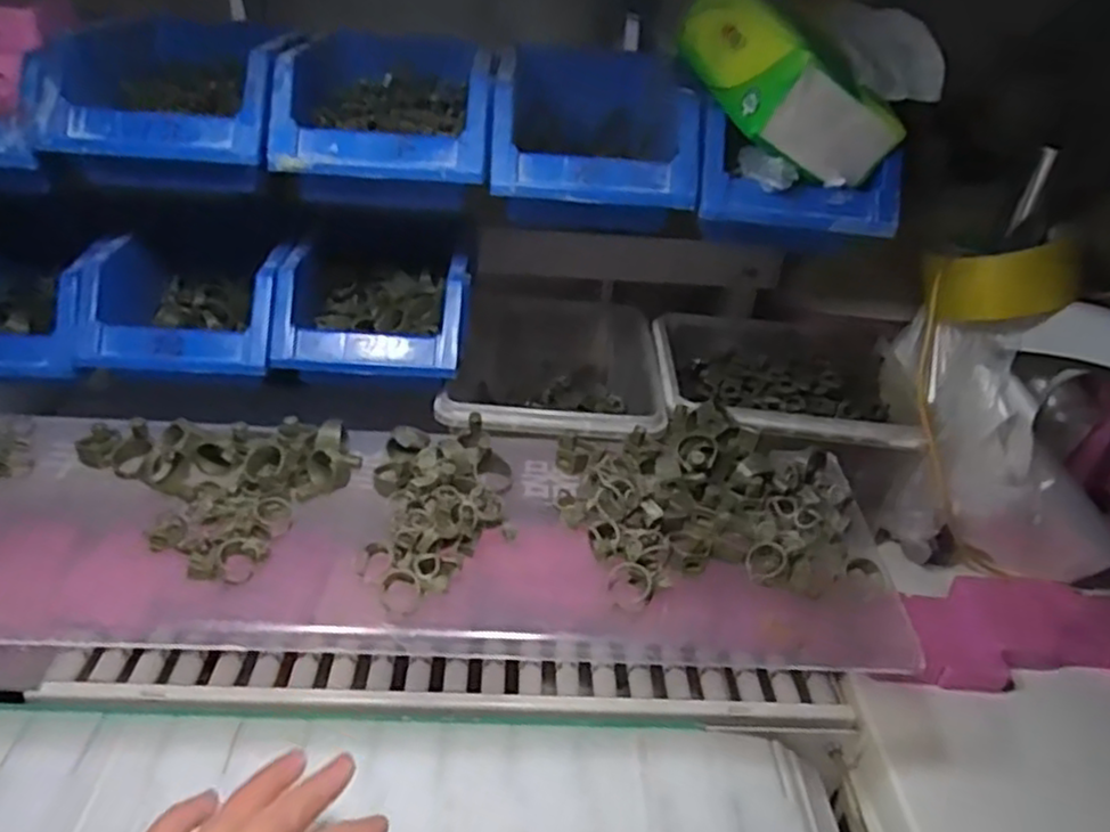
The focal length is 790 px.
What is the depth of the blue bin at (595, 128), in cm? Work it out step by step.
Endpoints: (490, 139), (699, 139)
Physical size ≈ 14.0 cm
Apparent size = 699 − 490 = 209 px
Distance = focal length × physical size ÷ apparent size = 790 × 14.0 ÷ 209 = 52.9 cm
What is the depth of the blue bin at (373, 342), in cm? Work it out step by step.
Endpoints: (273, 297), (468, 297)
Physical size ≈ 13.7 cm
Apparent size = 468 − 273 = 195 px
Distance = focal length × physical size ÷ apparent size = 790 × 13.7 ÷ 195 = 55.5 cm
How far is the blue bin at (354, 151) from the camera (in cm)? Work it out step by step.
Endpoints: (269, 121), (489, 121)
Physical size ≈ 13.8 cm
Apparent size = 489 − 269 = 220 px
Distance = focal length × physical size ÷ apparent size = 790 × 13.8 ÷ 220 = 49.6 cm
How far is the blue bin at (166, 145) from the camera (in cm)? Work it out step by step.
Endpoints: (20, 99), (267, 109)
Physical size ≈ 15.9 cm
Apparent size = √((267 − 20)² + (109 − 99)²) = 247 px
Distance = focal length × physical size ÷ apparent size = 790 × 15.9 ÷ 247 = 50.9 cm
